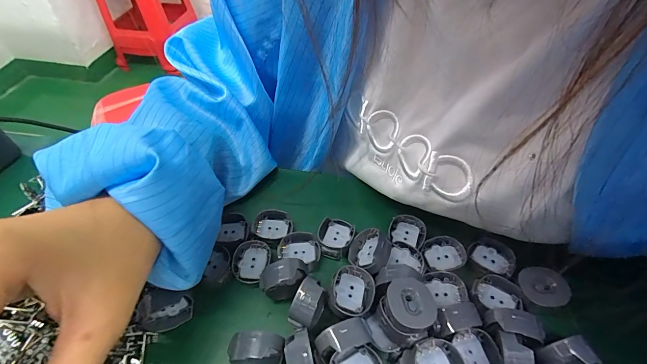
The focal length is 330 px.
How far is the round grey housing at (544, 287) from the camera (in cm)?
19.9
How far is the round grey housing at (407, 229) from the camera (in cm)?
23.4
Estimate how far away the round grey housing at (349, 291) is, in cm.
19.7
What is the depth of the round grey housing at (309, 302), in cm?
19.0
